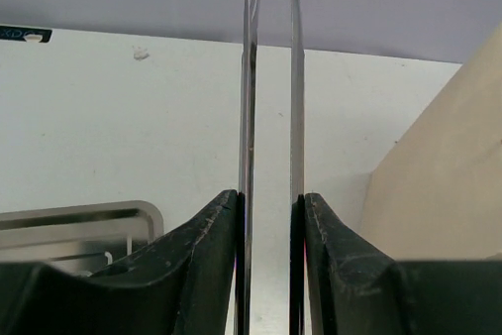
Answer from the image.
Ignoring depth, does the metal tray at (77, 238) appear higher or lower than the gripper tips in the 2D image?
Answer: The metal tray at (77, 238) is lower in the 2D image.
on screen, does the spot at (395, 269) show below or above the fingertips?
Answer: The spot at (395, 269) appears below the fingertips in the image.
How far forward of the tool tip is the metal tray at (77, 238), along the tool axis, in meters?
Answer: 0.147 m from the fingertips.
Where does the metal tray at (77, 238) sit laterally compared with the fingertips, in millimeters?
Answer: Close to 259 mm to the left.
